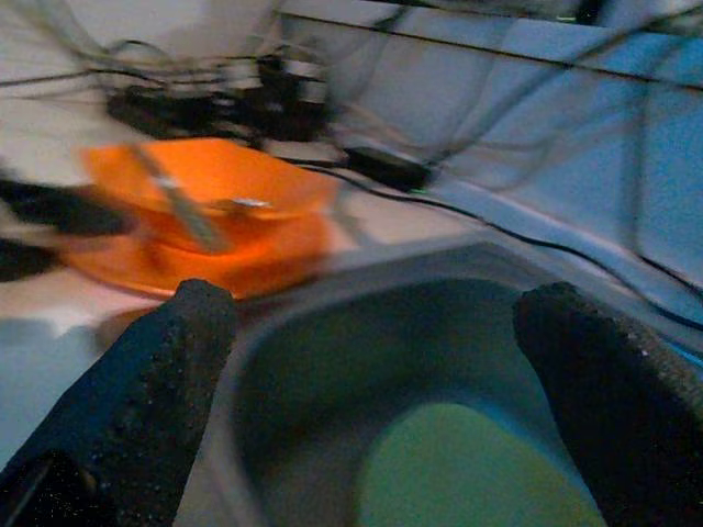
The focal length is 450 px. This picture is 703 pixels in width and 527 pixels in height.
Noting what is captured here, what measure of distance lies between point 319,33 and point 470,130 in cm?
39.4

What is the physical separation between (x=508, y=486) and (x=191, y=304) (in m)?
0.403

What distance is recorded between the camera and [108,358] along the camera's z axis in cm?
6.7

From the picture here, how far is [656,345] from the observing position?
0.068 m

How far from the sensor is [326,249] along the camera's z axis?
1.360 feet

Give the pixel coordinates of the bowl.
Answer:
(210, 187)

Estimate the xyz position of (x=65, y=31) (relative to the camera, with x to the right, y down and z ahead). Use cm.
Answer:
(-43.9, -34.5, 67.1)

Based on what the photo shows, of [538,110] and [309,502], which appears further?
[538,110]

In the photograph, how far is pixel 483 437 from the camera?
0.431 meters

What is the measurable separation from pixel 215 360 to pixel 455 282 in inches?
14.10

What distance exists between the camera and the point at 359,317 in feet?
1.213

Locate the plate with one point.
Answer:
(472, 471)

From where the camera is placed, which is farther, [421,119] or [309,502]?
[421,119]

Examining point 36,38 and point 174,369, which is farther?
point 36,38

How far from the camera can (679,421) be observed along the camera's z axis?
0.060 m

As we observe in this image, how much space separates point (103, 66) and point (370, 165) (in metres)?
0.472

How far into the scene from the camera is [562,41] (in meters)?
0.448

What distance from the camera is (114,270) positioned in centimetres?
31.4

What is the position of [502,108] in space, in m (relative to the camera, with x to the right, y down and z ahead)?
(0.178, -0.174, 0.516)
